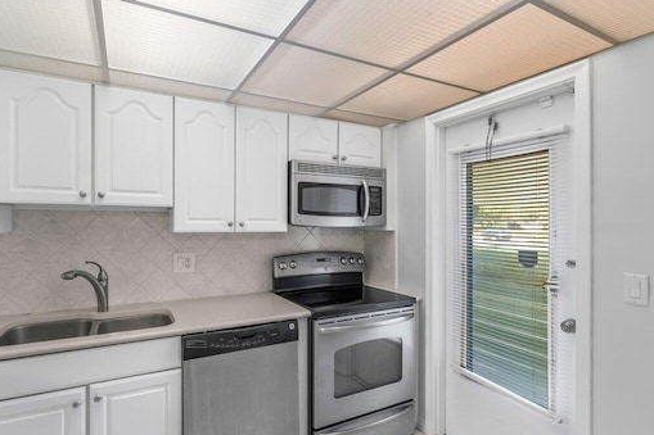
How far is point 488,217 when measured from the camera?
85.8 inches

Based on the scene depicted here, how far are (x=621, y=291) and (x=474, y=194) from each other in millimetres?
941

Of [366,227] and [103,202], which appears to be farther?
[366,227]

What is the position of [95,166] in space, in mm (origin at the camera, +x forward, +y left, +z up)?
(1824, 1210, 267)

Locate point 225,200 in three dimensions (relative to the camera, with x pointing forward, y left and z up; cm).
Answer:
(217, 63, 10)

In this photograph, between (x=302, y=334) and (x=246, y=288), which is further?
(x=246, y=288)

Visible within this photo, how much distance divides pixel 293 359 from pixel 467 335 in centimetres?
114

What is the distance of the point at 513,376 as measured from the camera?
2.02 metres

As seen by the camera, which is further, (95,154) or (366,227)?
(366,227)

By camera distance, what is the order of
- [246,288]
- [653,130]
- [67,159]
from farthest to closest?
[246,288], [67,159], [653,130]

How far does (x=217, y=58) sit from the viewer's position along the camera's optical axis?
1620 millimetres

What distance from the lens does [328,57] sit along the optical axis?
1.62m

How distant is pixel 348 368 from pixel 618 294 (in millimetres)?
1405

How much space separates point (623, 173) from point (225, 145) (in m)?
1.97

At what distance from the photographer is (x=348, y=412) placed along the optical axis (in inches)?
84.0

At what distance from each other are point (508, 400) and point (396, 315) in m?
0.77

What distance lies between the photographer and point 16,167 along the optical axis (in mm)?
1663

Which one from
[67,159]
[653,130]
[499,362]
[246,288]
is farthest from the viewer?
[246,288]

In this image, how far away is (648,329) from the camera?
56.3 inches

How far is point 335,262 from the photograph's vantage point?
281 centimetres

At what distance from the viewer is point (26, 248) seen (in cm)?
192

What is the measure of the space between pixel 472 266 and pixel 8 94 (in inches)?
105

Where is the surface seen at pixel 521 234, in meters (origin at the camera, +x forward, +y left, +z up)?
(2.01, -1.07, -0.10)
